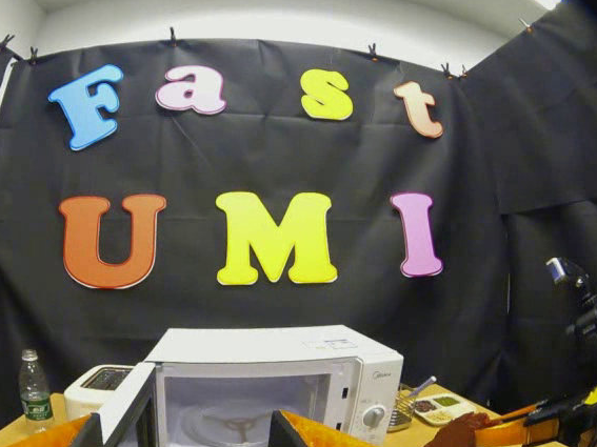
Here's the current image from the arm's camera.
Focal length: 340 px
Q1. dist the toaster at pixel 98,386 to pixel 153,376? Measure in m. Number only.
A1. 0.167

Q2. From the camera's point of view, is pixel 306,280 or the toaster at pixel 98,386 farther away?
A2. pixel 306,280

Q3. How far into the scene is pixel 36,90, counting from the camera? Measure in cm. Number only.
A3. 85.1

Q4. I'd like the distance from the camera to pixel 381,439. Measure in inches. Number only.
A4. 18.2

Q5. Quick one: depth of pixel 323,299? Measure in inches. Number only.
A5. 38.3

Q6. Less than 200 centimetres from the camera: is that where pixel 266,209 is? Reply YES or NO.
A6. YES

